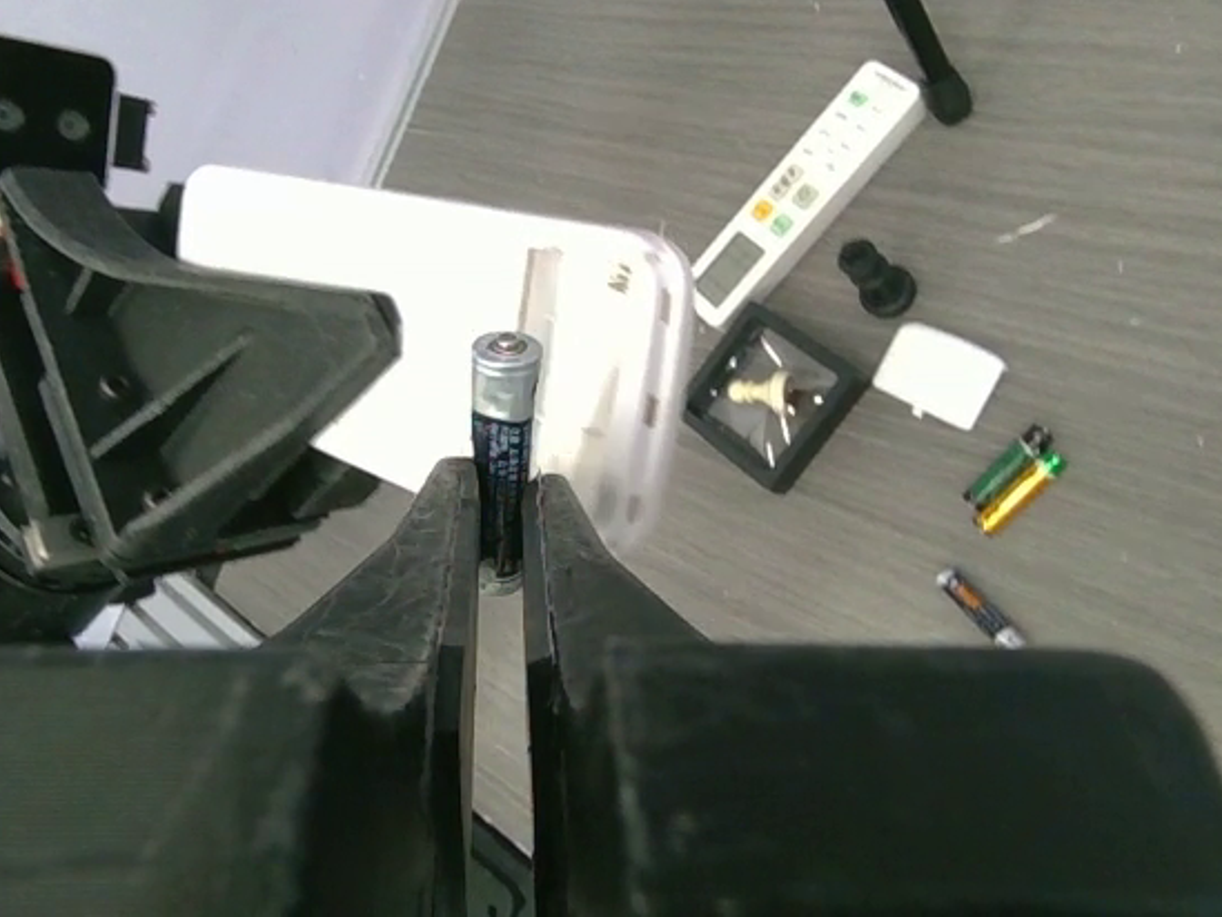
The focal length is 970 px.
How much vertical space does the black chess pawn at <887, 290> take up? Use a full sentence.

The black chess pawn at <887, 290> rises 2.1 inches from the floor.

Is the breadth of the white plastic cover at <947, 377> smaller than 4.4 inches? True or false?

True

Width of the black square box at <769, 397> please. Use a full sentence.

Edge to edge, the black square box at <769, 397> spans 2.8 inches.

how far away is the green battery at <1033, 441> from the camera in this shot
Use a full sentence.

The green battery at <1033, 441> lies at roughly 15.6 inches from the camera.

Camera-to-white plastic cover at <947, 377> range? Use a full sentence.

The depth of the white plastic cover at <947, 377> is 16.8 inches.

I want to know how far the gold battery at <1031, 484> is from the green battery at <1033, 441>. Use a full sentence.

Measured in 3D, the distance from the gold battery at <1031, 484> to the green battery at <1033, 441> is 0.7 inches.

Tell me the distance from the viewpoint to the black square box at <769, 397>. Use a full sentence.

Along the camera's viewing axis, the black square box at <769, 397> is 18.2 inches out.

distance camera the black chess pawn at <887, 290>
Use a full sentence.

The black chess pawn at <887, 290> appears at a camera distance of 17.4 inches.

